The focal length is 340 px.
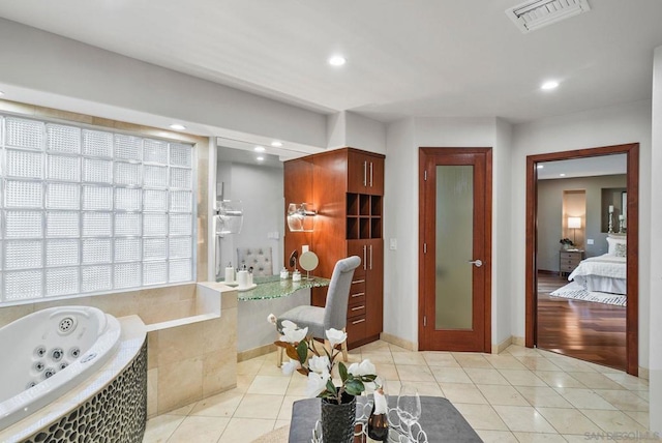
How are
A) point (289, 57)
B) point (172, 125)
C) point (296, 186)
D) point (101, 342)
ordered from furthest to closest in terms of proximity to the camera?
point (296, 186), point (172, 125), point (289, 57), point (101, 342)

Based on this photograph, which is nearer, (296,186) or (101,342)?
(101,342)

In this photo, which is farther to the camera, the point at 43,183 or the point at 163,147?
the point at 163,147

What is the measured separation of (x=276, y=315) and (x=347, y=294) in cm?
89

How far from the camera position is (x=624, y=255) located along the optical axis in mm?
6617

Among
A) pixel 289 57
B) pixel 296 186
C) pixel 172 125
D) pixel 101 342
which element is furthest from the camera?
pixel 296 186

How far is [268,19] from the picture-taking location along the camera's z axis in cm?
189

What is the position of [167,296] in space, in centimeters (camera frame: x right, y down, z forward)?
(-143, 66, 295)

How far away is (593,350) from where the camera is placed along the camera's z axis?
3.62m

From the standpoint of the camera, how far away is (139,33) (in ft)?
6.72

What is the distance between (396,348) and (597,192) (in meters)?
7.26

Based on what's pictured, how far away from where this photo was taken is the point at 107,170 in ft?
8.89

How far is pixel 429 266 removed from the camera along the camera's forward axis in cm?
362

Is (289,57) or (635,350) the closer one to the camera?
(289,57)

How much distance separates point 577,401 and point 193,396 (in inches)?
115

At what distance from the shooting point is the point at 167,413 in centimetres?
239

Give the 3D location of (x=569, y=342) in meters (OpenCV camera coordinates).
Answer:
(2.73, 1.38, 3.87)

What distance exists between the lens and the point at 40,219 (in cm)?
241

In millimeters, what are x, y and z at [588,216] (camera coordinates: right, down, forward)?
(6087, -110, 8000)

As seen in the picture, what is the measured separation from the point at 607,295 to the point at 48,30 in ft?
26.9

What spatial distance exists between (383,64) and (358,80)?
1.02ft

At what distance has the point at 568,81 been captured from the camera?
2697 millimetres

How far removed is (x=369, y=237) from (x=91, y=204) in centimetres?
264
